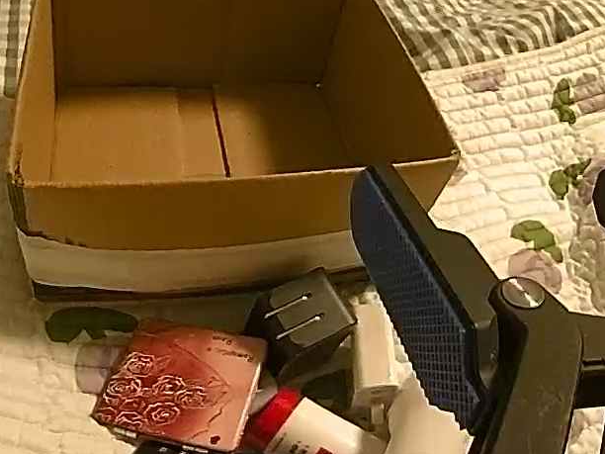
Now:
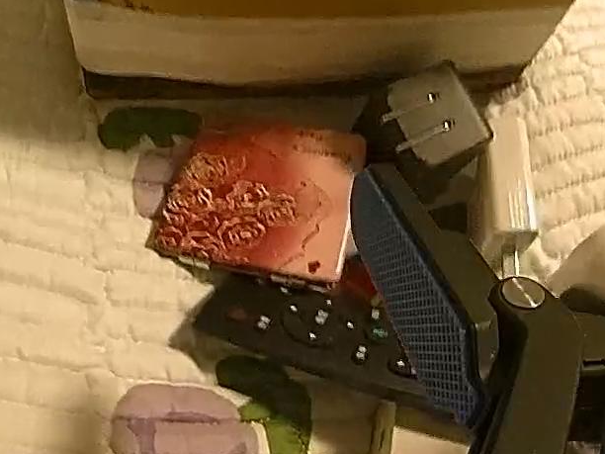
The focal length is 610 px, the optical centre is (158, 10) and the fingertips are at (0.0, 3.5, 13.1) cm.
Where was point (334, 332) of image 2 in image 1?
out of view
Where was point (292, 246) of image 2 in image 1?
[199, 424]
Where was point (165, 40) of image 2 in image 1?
[98, 265]
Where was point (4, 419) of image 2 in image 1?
out of view
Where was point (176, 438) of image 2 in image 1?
out of view
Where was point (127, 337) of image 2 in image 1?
out of view
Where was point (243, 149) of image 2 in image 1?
[168, 350]
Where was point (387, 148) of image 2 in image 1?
[271, 339]
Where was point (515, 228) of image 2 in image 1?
[379, 384]
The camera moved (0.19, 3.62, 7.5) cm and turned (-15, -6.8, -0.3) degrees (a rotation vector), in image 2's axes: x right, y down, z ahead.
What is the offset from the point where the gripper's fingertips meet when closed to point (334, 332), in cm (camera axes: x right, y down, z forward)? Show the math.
Same point in image 1: out of view, so can't triangulate
Depth by eye ≈ 17.4 cm
Right of the camera ≈ 5.8 cm
Down from the camera ≈ 10.6 cm
Offset = (right, down, depth) - fingertips = (5.8, 10.6, 17.4) - (0.0, 3.5, 13.1) = (5.8, 7.1, 4.3) cm
If I closed now, would that point be between the fingertips? no
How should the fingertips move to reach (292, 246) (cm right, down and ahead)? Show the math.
Same point in image 1: (199, 424)
Lens distortion: too large to triangulate
Depth by eye ≈ 20.2 cm
Right of the camera ≈ 4.8 cm
Down from the camera ≈ 8.4 cm
Offset = (right, down, depth) - fingertips = (4.8, 8.4, 20.2) - (0.0, 3.5, 13.1) = (4.8, 4.9, 7.1) cm
If I closed now, would that point be between the fingertips? no
